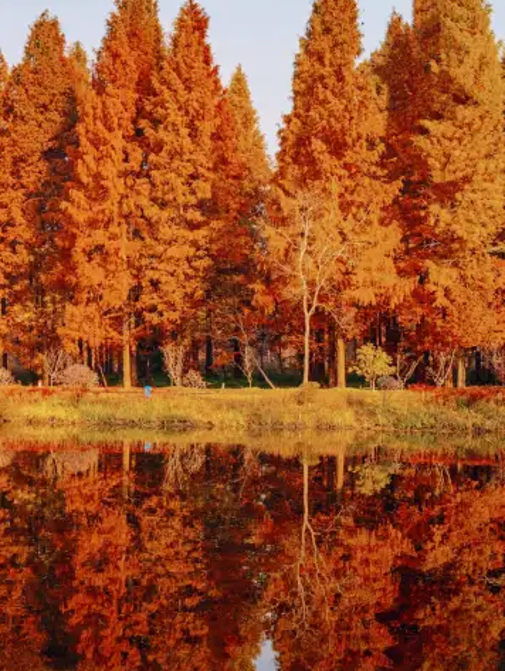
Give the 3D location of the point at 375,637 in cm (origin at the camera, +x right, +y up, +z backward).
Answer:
(120, -295, -1034)

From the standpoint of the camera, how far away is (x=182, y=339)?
4064 cm

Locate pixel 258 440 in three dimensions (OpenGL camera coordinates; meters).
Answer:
(0.17, -2.82, -28.66)

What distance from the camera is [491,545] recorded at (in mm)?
14759

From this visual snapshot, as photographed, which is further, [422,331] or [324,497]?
[422,331]

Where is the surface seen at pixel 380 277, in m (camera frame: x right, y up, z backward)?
(4.31, 1.94, -36.24)

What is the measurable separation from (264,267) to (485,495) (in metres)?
20.4

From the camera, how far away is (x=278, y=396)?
3354 cm

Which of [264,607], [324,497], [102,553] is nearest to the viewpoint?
[264,607]

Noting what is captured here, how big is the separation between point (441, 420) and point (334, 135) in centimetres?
1224

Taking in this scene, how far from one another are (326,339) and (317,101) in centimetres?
831

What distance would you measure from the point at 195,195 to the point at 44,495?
24.3 m

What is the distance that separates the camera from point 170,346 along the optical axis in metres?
40.2

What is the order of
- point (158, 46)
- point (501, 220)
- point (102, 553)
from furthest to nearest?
point (158, 46) → point (501, 220) → point (102, 553)

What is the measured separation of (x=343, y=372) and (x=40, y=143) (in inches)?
679

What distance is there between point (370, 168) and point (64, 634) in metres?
28.9

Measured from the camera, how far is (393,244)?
36.6 m

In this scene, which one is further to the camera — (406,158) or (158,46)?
(158,46)

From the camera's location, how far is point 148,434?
97.8 feet

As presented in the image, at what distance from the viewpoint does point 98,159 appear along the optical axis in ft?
136

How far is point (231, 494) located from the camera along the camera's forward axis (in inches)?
760

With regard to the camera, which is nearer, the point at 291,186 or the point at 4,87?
the point at 291,186

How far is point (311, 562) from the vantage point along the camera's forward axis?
13.8 meters
